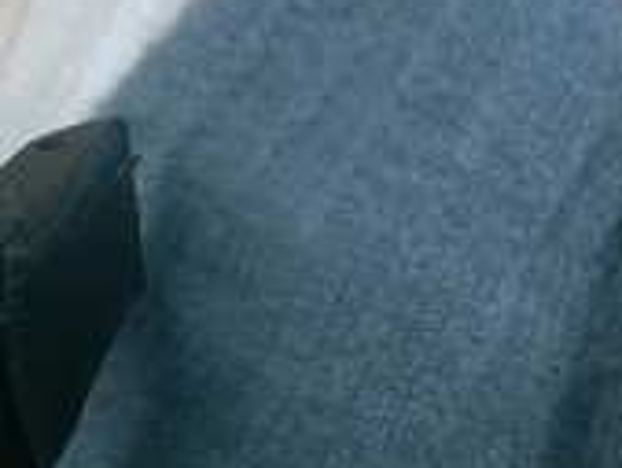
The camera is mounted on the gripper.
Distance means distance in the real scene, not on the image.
For the log: distance between pixel column 215, row 440 and pixel column 112, row 16? Answer: 7.1 centimeters
Straight-line distance, pixel column 605, row 304 to pixel column 42, row 451? Answer: 6.7 centimeters
Relative to the camera, is pixel column 215, row 440 farther off than pixel column 5, row 318? Answer yes or no. Answer: yes
Depth reading at pixel column 75, row 377? Answer: 8.2 centimeters
